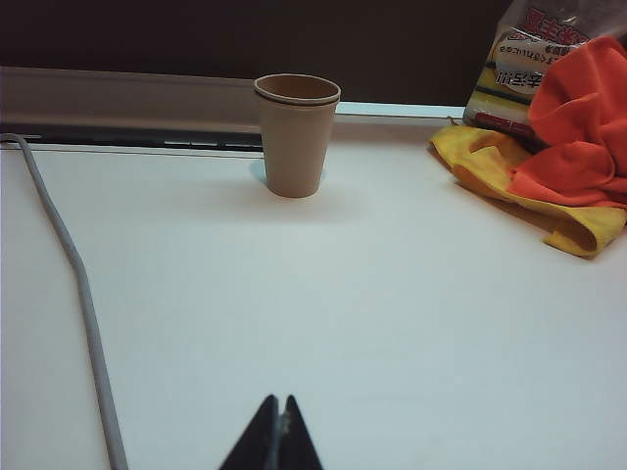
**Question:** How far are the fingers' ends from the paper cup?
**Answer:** 0.319 m

